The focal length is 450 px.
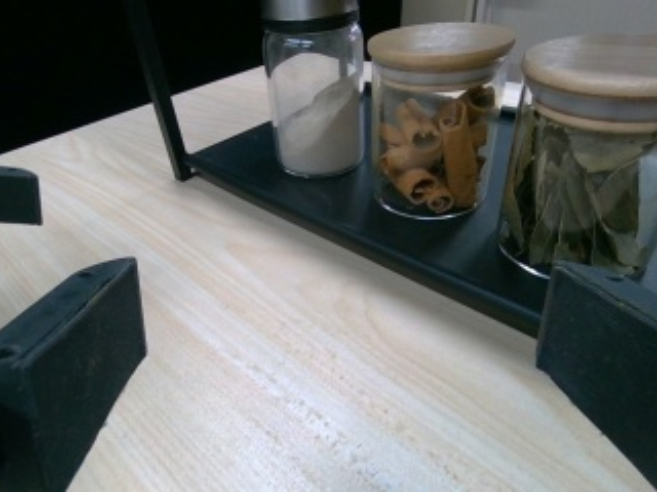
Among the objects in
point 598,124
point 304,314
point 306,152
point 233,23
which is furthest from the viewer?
point 233,23

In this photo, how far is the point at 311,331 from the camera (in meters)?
0.190

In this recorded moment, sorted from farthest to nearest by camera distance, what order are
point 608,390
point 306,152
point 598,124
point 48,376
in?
point 306,152 > point 598,124 > point 608,390 > point 48,376

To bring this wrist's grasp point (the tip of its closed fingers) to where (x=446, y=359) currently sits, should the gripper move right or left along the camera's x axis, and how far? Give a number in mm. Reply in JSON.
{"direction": "right", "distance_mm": 44}

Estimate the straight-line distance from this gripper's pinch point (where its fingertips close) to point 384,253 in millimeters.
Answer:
101

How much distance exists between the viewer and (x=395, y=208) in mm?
238

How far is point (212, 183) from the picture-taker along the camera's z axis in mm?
300

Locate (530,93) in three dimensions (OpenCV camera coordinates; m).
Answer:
(0.071, -0.054, 0.162)

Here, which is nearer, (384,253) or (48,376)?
(48,376)

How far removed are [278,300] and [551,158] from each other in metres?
0.124

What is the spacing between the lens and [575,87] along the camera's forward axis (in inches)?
5.74

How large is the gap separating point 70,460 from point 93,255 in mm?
199

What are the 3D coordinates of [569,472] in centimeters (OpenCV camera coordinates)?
(7.3, 6.9, 14.0)

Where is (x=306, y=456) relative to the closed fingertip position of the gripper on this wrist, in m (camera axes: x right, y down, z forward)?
(-0.008, 0.062, 0.033)

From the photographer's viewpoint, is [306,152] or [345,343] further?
[306,152]

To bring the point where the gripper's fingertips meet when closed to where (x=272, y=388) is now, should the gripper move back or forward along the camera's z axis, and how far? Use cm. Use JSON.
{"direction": "forward", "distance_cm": 5.4}

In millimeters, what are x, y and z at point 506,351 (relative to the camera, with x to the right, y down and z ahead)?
(69, 41, 179)

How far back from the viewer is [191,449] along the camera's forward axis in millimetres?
148

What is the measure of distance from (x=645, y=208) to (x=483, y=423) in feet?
0.323

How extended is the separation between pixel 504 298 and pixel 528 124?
0.067m

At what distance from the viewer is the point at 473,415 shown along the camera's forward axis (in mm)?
156

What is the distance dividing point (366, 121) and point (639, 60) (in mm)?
196

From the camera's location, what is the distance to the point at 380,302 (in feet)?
0.665

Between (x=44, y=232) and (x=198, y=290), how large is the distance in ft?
0.411

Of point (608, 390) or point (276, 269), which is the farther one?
point (276, 269)

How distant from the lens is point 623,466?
14.2 cm

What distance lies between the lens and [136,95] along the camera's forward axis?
769mm
